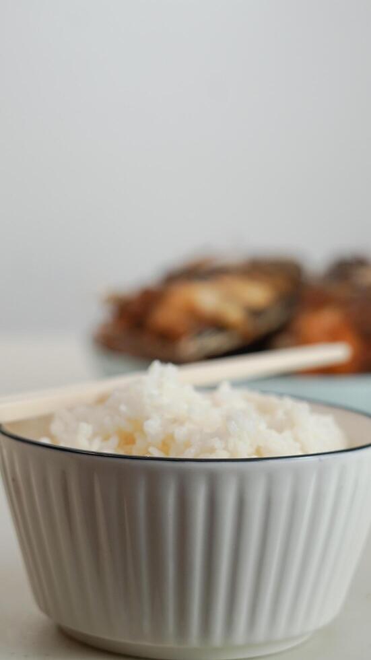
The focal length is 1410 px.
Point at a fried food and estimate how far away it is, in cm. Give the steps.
Position in the image: (203, 309)
Edges: (96, 337), (300, 285)
Apparent span = √((300 - 96)² + (337 - 285)²) = 211 px
Actual span ≈ 10.9 cm
Distance from the camera = focal length · actual span / apparent span = 1410 · 10.9 / 211 = 72.8 cm
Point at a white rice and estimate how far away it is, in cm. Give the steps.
Position in the image: (194, 421)
Edges: (54, 418), (342, 432)
Apparent span = √((342 - 54)² + (432 - 418)²) = 288 px
Actual span ≈ 8.8 cm
Distance from the camera = focal length · actual span / apparent span = 1410 · 8.8 / 288 = 43.1 cm
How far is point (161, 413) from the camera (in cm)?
43.0
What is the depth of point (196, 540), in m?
0.408
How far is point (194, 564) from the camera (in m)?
0.409
